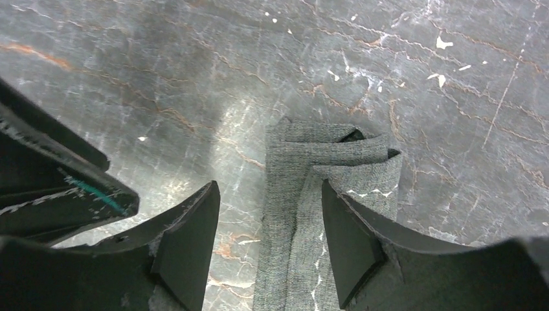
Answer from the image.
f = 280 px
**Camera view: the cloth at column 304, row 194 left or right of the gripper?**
right

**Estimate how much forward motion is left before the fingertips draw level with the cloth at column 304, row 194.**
approximately 1.5 cm

